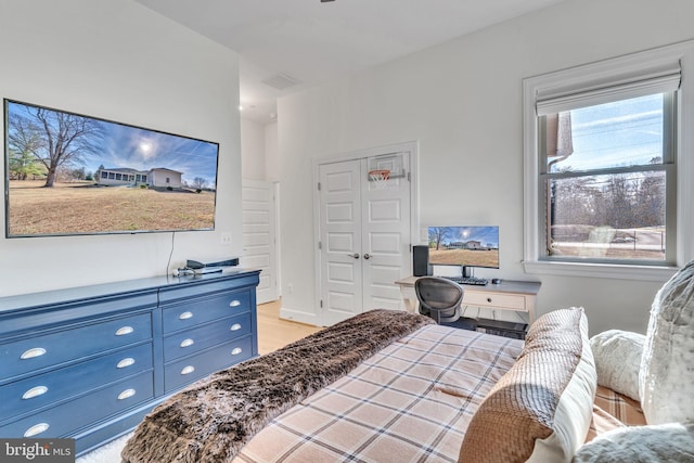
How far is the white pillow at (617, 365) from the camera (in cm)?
123.7
